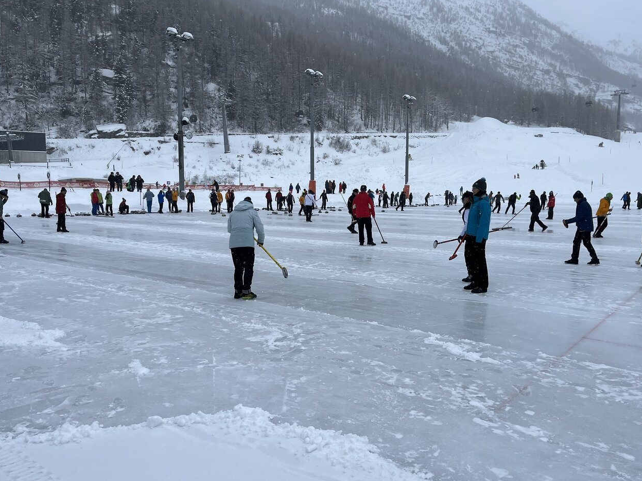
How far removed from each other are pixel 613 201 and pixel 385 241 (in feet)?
102

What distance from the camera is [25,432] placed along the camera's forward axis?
300cm

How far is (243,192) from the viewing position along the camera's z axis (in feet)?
120

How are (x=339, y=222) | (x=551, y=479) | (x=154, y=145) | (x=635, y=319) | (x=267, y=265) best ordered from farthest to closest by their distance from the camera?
(x=154, y=145) → (x=339, y=222) → (x=267, y=265) → (x=635, y=319) → (x=551, y=479)

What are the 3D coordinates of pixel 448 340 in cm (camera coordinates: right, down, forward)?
(125, 98, 473)

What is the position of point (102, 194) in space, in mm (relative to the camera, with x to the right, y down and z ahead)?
(-13279, -2794, 29645)

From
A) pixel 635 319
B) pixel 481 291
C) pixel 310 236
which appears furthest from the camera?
pixel 310 236

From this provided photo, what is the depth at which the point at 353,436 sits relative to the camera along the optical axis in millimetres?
2887

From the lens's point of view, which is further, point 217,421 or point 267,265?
point 267,265

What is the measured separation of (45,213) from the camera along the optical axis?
22.3 metres

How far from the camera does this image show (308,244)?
12.6 meters

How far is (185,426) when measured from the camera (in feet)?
10.0

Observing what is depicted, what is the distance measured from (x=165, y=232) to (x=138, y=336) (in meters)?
11.1

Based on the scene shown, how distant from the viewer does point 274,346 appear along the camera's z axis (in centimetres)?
456

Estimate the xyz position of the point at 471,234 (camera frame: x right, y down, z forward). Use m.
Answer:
(2.19, -0.08, 7.01)

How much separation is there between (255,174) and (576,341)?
5413cm

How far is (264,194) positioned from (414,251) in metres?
27.5

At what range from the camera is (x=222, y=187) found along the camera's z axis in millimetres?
38712

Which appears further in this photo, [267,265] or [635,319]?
[267,265]

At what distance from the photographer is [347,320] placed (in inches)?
215

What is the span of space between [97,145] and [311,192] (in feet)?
184

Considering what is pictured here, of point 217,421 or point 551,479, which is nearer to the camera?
point 551,479

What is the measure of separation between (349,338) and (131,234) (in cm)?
1191
